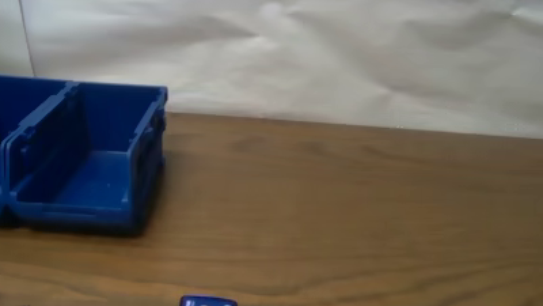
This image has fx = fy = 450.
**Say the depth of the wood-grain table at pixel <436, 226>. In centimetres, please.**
It's roughly 43.2 cm from the lens.

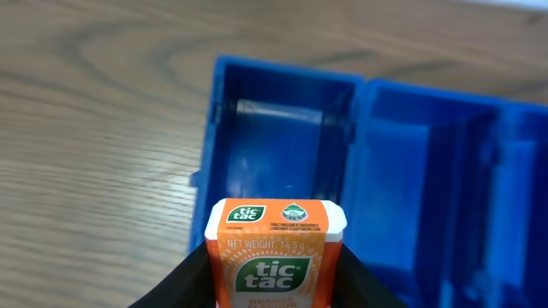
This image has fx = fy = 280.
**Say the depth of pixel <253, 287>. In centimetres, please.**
It's roughly 8.2 cm from the lens.

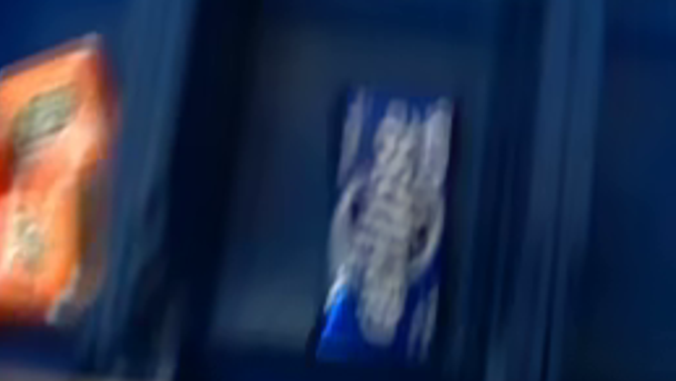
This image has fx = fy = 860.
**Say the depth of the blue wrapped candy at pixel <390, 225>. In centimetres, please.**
It's roughly 24.6 cm from the lens.

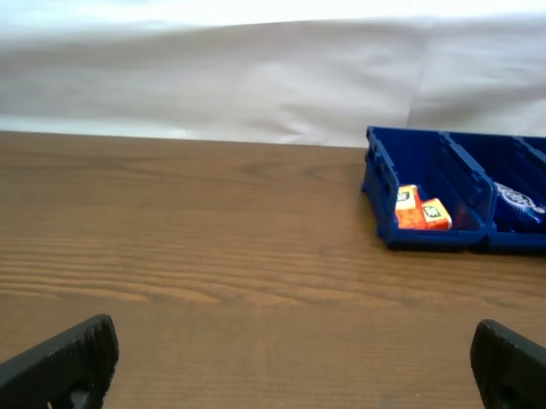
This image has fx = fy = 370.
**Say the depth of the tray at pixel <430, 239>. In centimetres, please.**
It's roughly 37.1 cm from the lens.

